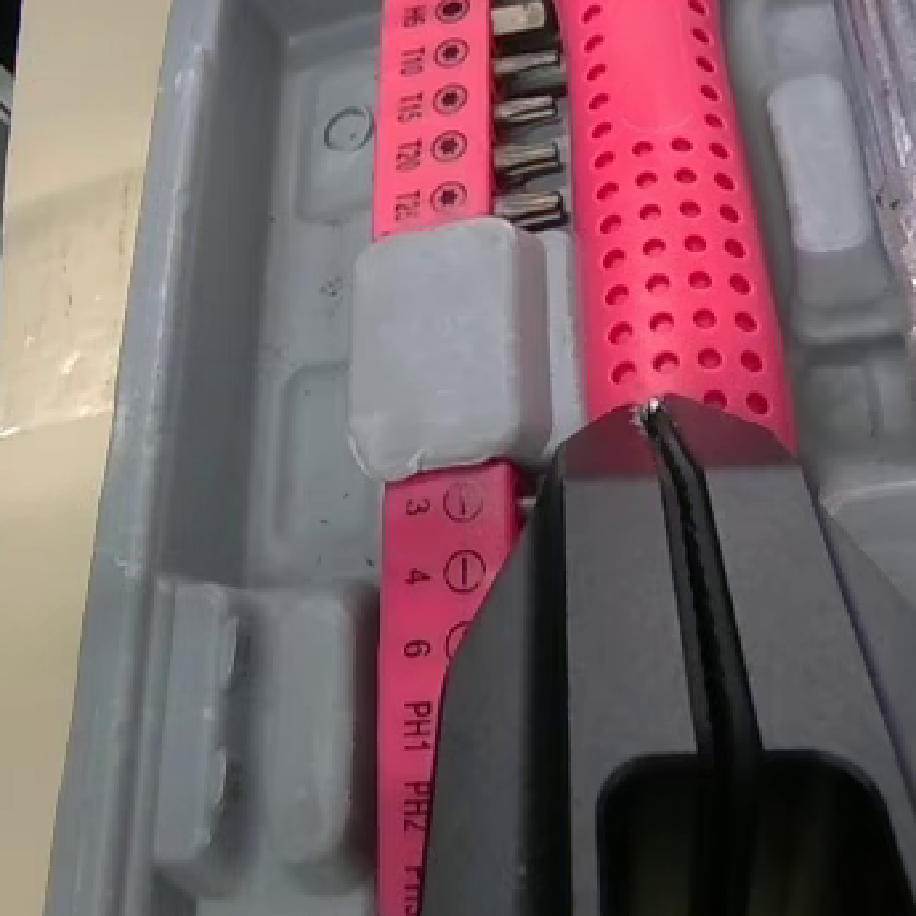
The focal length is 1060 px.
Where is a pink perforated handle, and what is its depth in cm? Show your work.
Location: (665, 179)
Edges: (572, 178), (743, 154)
Apparent span = √((743 - 572)² + (178 - 154)²) = 173 px
True span ≈ 2.0 cm
Depth = focal length · true span / apparent span = 1060 · 2.0 / 173 = 12.3 cm
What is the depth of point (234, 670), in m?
0.12
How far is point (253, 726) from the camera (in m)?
0.12
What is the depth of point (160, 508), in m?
0.13
